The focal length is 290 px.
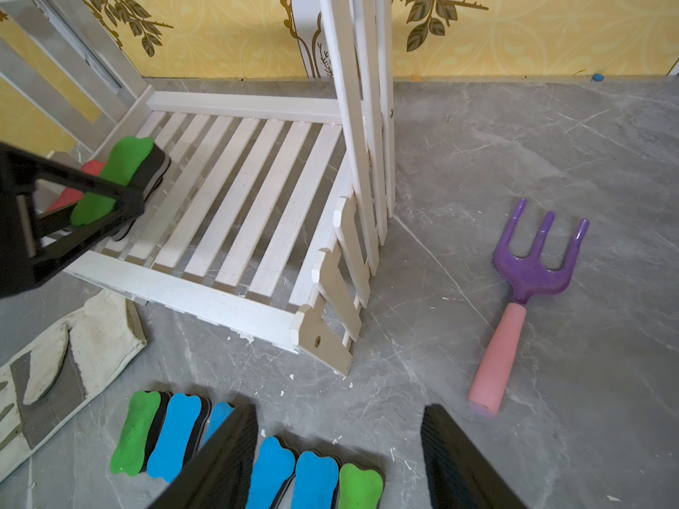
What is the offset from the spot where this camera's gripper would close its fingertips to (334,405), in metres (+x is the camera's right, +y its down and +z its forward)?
(-0.003, 0.091, 0.194)

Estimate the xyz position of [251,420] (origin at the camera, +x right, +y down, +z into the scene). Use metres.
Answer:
(-0.028, 0.049, 0.090)

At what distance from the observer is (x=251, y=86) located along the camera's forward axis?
1.823 feet

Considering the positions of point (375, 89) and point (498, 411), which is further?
point (498, 411)

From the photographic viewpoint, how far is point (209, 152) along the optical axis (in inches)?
11.27

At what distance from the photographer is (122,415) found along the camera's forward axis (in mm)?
320

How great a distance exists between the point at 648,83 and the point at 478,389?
461mm

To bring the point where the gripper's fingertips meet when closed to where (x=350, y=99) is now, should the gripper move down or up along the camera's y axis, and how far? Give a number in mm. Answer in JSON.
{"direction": "up", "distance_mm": 129}

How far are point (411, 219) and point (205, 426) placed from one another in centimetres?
32.2

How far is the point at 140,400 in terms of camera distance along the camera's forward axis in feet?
0.997

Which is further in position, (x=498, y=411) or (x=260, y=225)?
(x=498, y=411)

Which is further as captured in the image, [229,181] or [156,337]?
[156,337]

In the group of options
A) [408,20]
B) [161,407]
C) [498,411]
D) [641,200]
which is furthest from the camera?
[408,20]

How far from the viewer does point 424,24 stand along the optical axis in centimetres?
44.3

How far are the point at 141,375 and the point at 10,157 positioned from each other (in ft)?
0.957

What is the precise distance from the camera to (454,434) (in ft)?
0.262

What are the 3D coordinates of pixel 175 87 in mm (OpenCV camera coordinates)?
(-349, -333, 605)

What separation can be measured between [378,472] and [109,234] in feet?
0.891

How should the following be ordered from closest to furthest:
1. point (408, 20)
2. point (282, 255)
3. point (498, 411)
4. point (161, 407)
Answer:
point (282, 255) → point (498, 411) → point (161, 407) → point (408, 20)

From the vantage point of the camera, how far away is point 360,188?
210 mm

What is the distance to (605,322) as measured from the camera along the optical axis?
281 millimetres

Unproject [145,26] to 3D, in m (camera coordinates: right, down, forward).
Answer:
(-0.384, -0.420, 0.560)

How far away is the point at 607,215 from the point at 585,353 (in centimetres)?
15.4

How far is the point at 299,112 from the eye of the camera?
0.273 m

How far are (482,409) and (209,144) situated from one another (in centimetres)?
35.0

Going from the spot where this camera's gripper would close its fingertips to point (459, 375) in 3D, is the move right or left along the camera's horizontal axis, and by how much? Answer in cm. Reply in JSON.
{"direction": "right", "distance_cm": 11.8}

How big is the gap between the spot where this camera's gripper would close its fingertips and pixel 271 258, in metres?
0.142
